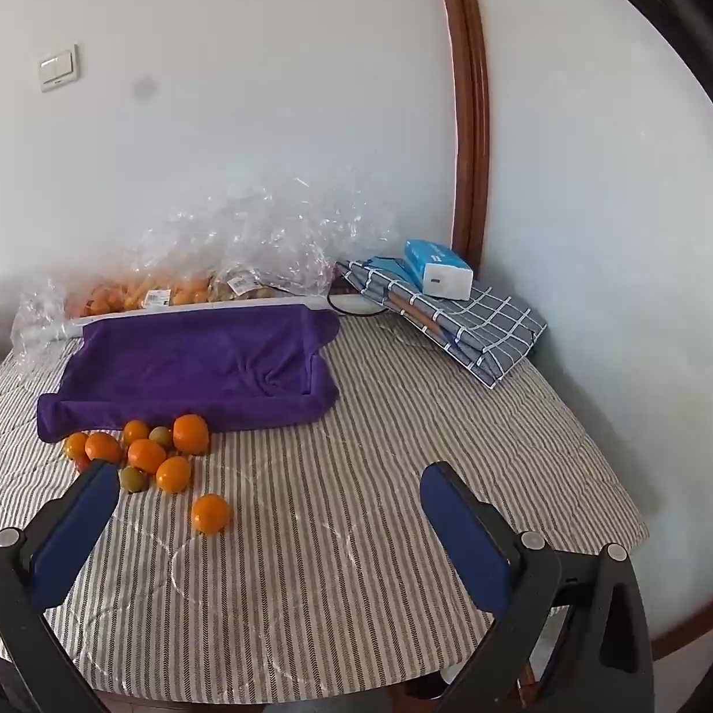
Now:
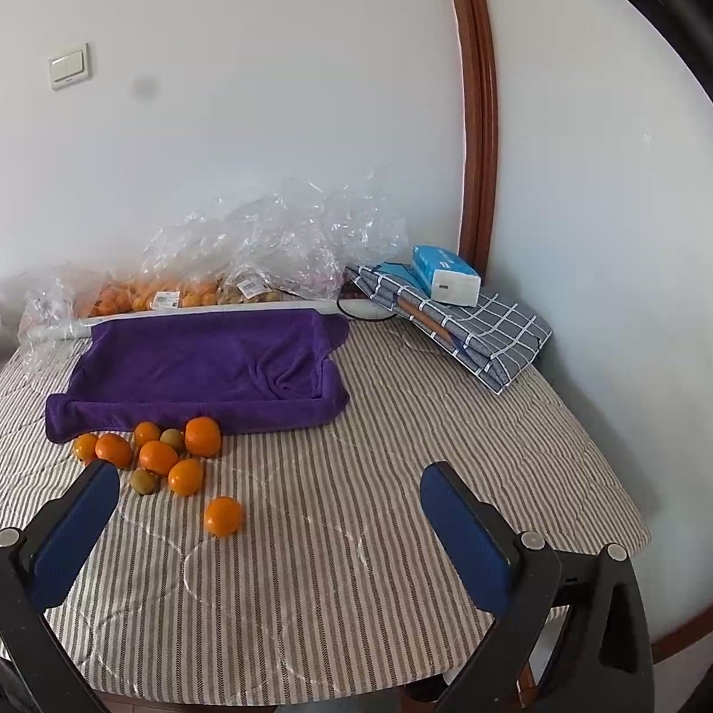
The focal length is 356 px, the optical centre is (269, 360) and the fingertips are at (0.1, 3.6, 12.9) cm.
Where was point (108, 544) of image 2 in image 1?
[98, 542]
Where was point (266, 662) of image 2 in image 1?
[253, 660]
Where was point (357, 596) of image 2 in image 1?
[345, 594]
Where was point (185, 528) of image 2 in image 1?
[173, 526]
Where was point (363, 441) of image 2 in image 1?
[353, 437]
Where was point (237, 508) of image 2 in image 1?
[225, 505]
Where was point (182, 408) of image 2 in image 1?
[172, 406]
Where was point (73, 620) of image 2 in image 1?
[64, 617]
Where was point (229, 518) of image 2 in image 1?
[216, 515]
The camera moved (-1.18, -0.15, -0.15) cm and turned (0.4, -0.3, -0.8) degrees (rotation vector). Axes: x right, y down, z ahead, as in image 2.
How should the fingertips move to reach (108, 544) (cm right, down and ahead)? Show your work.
Match in image 1: (98, 542)
Lens distortion: too large to triangulate
Depth ≈ 27.9 cm
Right of the camera ≈ -15.3 cm
Down from the camera ≈ 17.3 cm
From the fingertips = (right, down, depth) - fingertips = (-15.3, 17.3, 27.9) - (0.1, 3.6, 12.9) = (-15.4, 13.7, 15.0) cm
Between the fingers? no
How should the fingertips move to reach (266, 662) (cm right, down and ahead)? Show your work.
Match in image 1: (253, 660)
Lens distortion: too large to triangulate
Depth ≈ 19.4 cm
Right of the camera ≈ -0.2 cm
Down from the camera ≈ 22.5 cm
From the fingertips = (right, down, depth) - fingertips = (-0.2, 22.5, 19.4) - (0.1, 3.6, 12.9) = (-0.3, 18.9, 6.5) cm
Between the fingers? no
